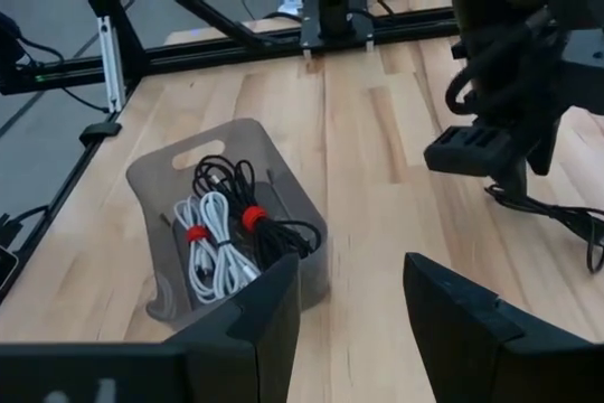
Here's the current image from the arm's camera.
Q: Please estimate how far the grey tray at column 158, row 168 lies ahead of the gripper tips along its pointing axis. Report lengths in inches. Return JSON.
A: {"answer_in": 10.2}
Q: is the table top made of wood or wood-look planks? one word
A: yes
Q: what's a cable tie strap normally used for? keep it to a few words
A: keeping cables bundled together
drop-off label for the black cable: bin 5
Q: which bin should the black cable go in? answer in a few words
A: bin 5
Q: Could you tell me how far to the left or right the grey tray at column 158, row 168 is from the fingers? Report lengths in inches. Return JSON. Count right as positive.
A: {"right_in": -7.0}
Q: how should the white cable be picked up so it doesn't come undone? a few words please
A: grip it around its tie
